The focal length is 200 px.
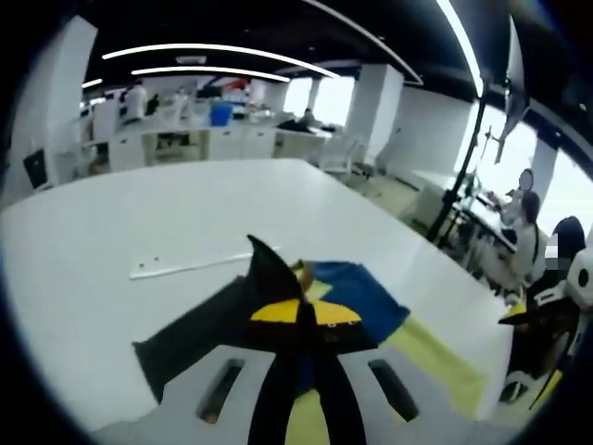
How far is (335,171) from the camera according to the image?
237.8 cm

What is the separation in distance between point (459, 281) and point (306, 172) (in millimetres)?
714

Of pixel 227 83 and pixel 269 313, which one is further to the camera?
pixel 227 83

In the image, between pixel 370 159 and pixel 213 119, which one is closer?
pixel 213 119

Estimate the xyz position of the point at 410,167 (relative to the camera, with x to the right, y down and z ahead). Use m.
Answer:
(2.526, -1.190, 4.057)

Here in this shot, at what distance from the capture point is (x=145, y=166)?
161.6cm

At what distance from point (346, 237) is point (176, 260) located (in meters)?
0.370

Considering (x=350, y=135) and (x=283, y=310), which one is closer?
(x=283, y=310)

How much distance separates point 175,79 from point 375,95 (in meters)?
5.787

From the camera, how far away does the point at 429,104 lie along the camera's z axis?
3330 millimetres

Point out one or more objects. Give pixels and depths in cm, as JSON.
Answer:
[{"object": "pale strip", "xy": [191, 267], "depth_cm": 28.7}]

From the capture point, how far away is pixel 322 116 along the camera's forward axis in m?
5.367

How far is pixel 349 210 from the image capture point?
60.1 cm

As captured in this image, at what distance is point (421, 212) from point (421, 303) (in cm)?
221.6

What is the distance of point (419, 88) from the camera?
3389mm

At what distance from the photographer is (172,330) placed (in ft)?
0.598

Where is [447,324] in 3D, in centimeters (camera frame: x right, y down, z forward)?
(27.8, 20.6, 26.1)

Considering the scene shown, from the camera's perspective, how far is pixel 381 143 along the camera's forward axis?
3981mm
